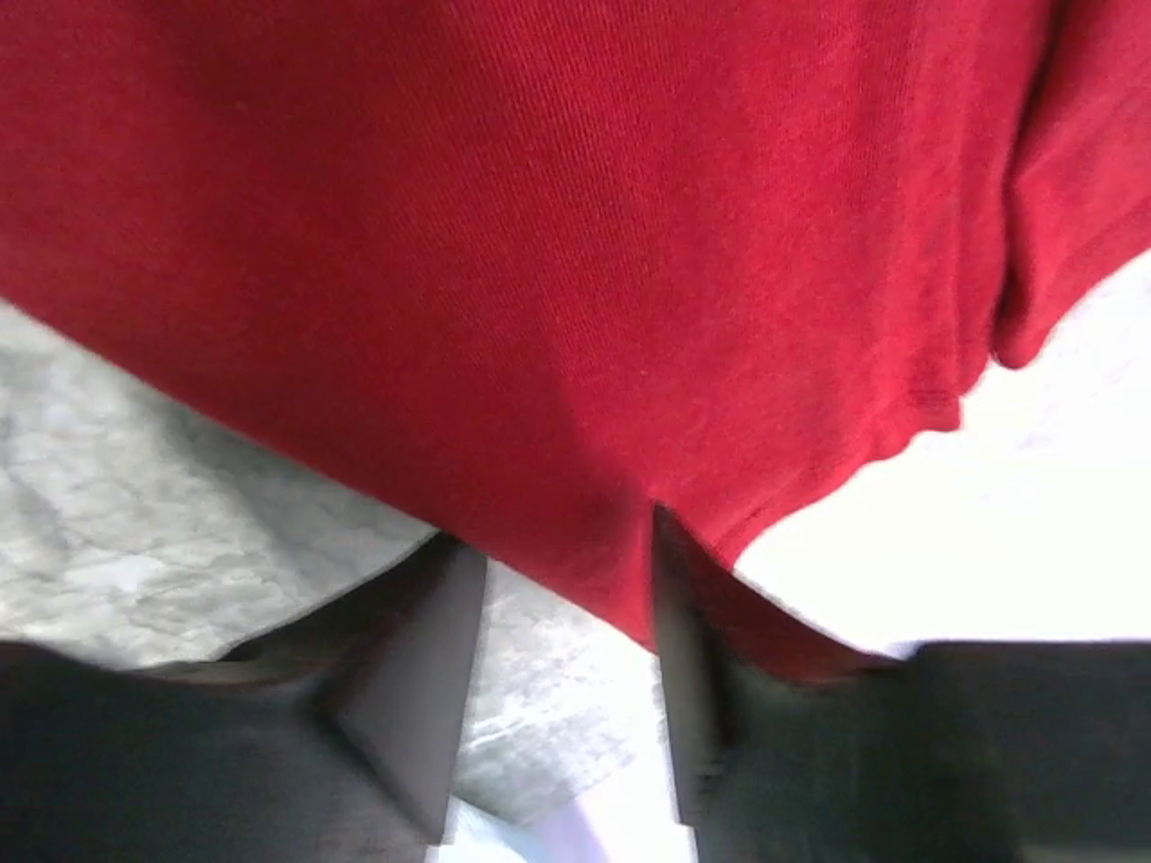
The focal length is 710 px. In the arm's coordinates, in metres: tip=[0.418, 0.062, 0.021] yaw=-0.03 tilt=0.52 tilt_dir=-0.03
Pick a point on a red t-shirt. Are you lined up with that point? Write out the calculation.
Red t-shirt: at (540, 270)
Spot straight below the gripper: (564, 516)
Gap right in the image: about 0.000 m
Gap up in the image: about 0.060 m
Image right, in the arm's axes = (cos(yaw), sin(yaw)) = (cos(-0.03), sin(-0.03)) = (1.000, -0.030)
Image up, in the arm's axes = (-sin(yaw), cos(yaw)) = (0.030, 1.000)
Move = gap right * image right + gap up * image up = 0.000 * (1.000, -0.030) + 0.060 * (0.030, 1.000) = (0.002, 0.060) m
Target = tip + move = (0.418, 0.062) + (0.002, 0.060) = (0.420, 0.122) m
Distance to move = sqrt(0.002^2 + 0.060^2) = 0.060 m
Lined up (within 0.02 m)? 0.060 >= 0.02, so no
